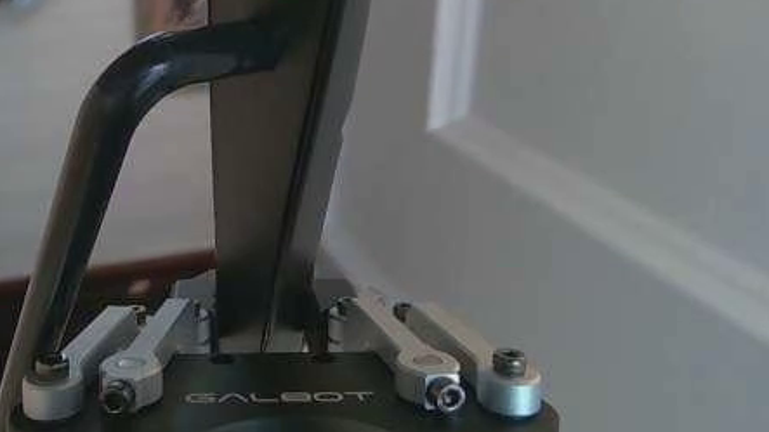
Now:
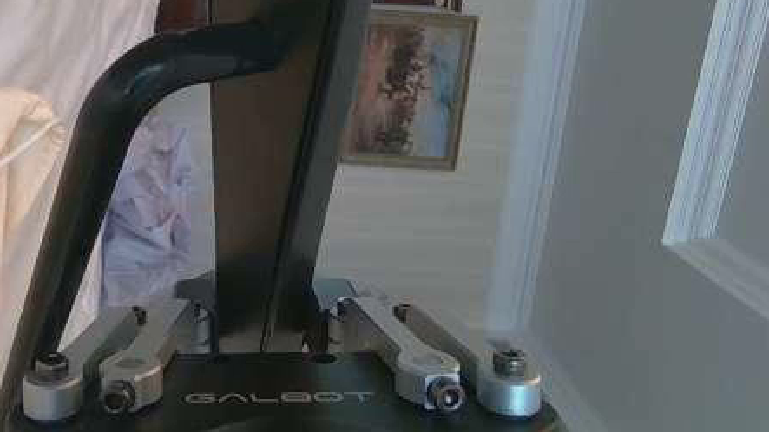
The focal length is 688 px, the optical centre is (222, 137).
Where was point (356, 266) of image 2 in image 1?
[171, 194]
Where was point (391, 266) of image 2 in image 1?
[204, 189]
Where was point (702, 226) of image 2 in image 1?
[458, 108]
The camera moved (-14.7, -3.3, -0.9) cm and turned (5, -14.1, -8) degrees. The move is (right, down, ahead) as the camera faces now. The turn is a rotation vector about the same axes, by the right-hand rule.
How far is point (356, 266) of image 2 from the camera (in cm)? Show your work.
In image 1: (171, 194)
Lens distortion: small
Without the rotation = (171, 194) rotated by (-5, 14.1, 8) degrees = (330, 260)
Parallax in x = 330 − 356 = -26 px
Pixels from centre = 330 − 222 = 108 px
Depth = (focal length × move right − pixels from centre × move ahead) ÷ parallax = (688 × (-14.7) − 108 × (-0.9)) ÷ (-26) = (-10113.6 − (-97.2)) ÷ (-26) = -10016.4 ÷ (-26) = 385.2 cm
